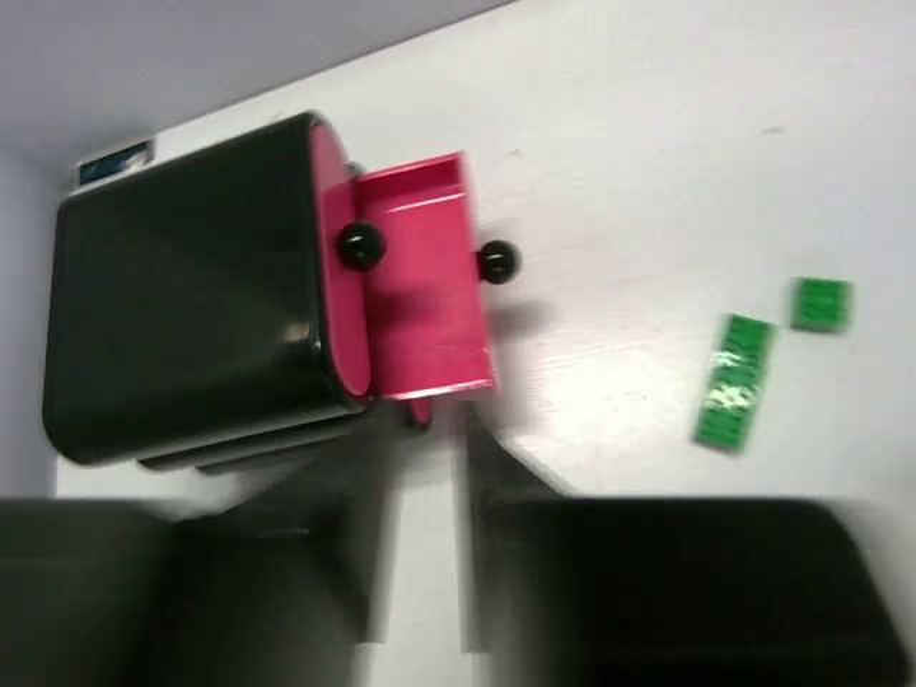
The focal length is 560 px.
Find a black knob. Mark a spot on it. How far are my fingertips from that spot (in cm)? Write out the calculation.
Where the fingertips would meet: pixel (426, 412), depth ~ 14.9 cm
Black knob: pixel (361, 242), depth ~ 33.3 cm
Ahead = object depth - fingertip depth = 33.3 - 14.9 = 18.4 cm
Right of the fingertips ~ -4.5 cm
Down from the fingertips ~ -8.0 cm
Total distance = sqrt(ahead**2 + right**2 + down**2) = sqrt(18.4**2 + (-4.5)**2 + (-8.0)**2) = 20.6 cm
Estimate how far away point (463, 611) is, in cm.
41.3
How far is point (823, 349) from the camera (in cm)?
39.5
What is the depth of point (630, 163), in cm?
47.1
